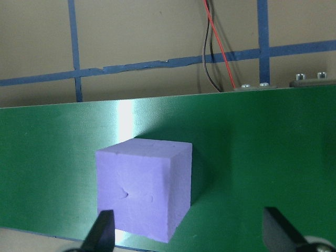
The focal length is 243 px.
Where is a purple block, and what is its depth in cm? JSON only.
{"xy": [144, 186], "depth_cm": 17.1}
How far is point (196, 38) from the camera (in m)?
0.271
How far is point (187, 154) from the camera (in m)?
0.203
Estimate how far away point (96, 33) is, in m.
0.312
